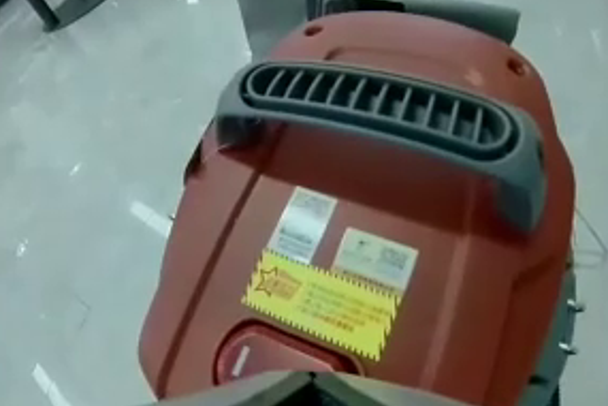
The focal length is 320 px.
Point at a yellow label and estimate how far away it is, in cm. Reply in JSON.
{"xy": [348, 313], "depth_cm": 12.0}
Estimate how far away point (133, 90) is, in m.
0.88
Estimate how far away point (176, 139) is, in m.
0.75
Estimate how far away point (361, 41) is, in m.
0.16
